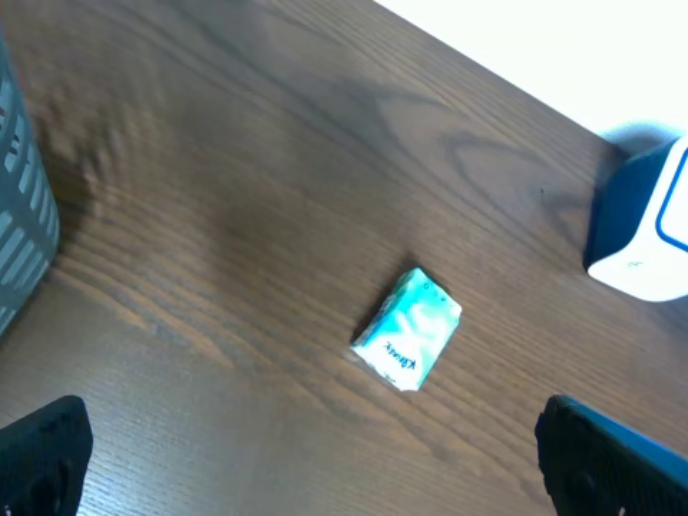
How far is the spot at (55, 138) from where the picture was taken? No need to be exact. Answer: 32 cm
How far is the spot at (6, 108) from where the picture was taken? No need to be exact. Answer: 19 cm
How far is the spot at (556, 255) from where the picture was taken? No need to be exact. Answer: 44 cm
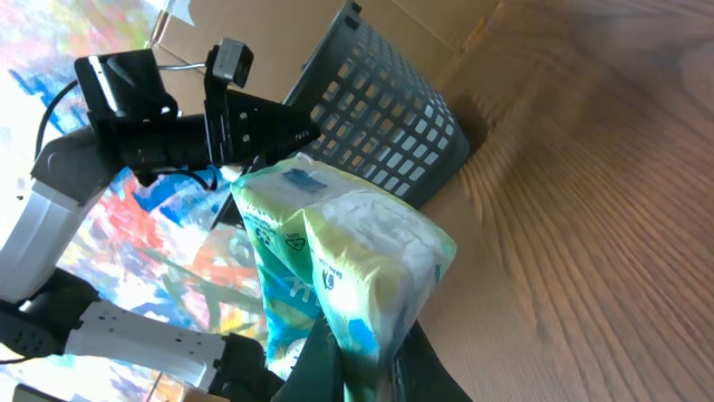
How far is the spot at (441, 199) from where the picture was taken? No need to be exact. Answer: 58 cm
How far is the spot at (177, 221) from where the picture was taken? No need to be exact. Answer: 113 cm
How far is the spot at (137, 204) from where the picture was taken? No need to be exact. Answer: 110 cm
